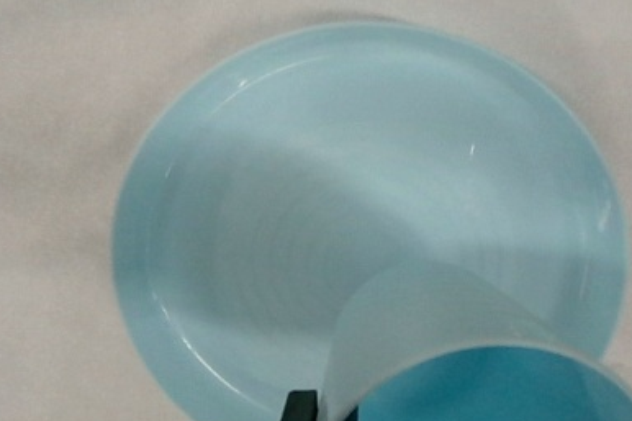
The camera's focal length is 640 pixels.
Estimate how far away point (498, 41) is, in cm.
21.3
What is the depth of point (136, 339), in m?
0.253
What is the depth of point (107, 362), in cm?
26.6
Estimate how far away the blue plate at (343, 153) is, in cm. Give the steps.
Real size ≈ 18.6 cm
Edge pixels: (117, 284), (597, 153)
Size in the image = √((597 - 117)² + (284 - 153)²) = 498 px
Distance from the camera = focal length × real size / size in the image = 640 × 18.6 / 498 = 23.9 cm
